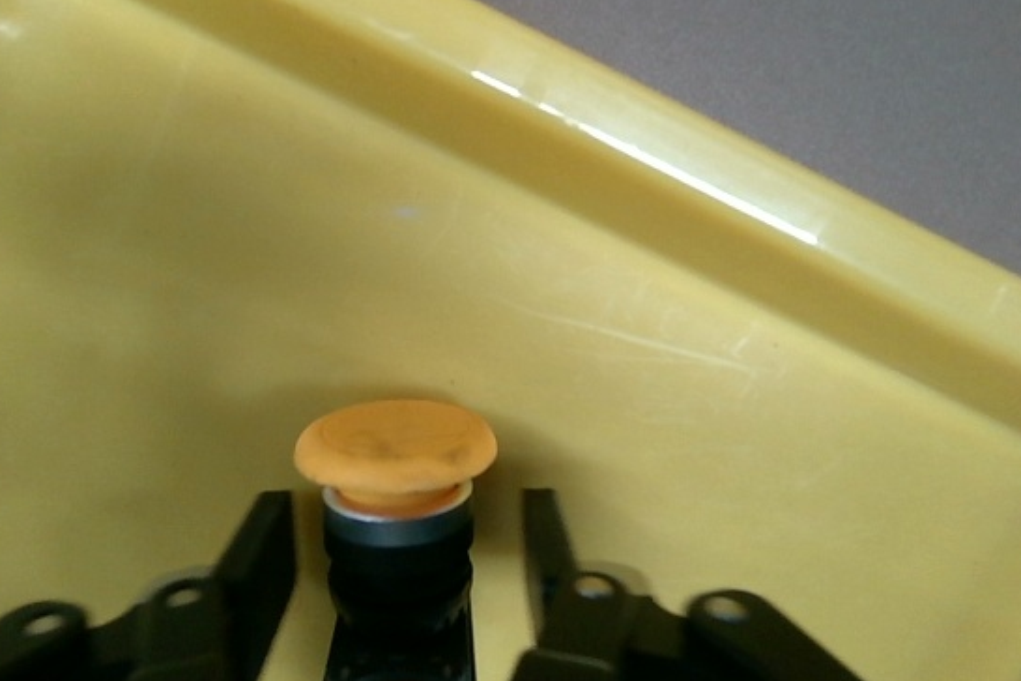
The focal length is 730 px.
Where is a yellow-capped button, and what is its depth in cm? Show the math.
Position in the image: (397, 472)
Opposite edges: (294, 457), (496, 457)
Span in pixels = 496 - 294 = 202 px
Physical span: about 3.8 cm
Distance = focal length * physical span / span in pixels = 730 * 3.8 / 202 = 13.7 cm
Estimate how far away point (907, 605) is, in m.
0.165
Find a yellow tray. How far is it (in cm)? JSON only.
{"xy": [470, 247], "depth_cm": 15.3}
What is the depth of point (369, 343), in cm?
15.5
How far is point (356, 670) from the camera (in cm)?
12.9
